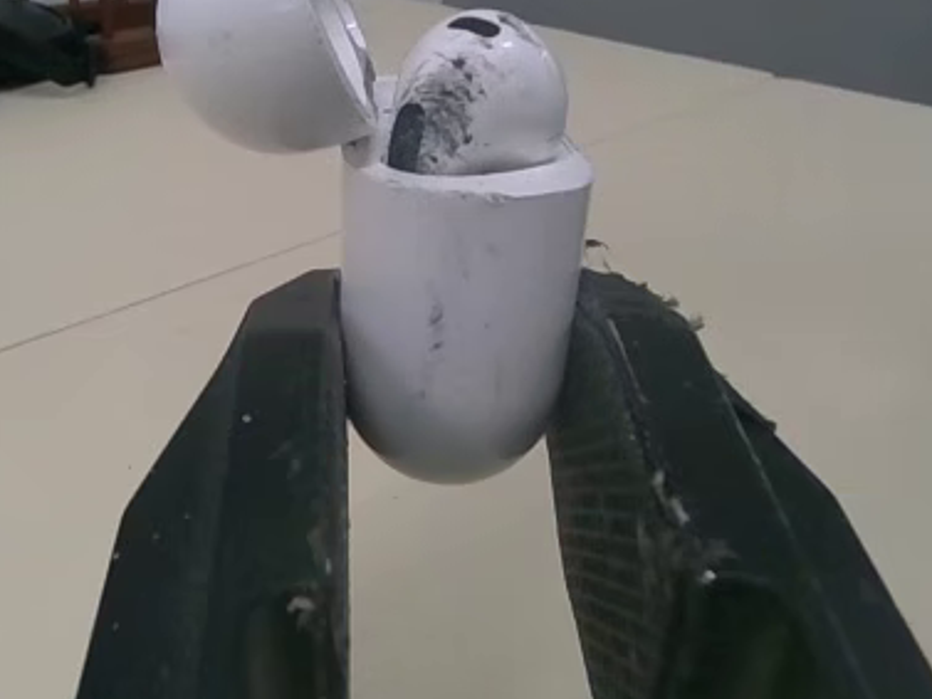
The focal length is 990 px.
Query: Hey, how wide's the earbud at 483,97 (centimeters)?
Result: About 1.3 cm across.
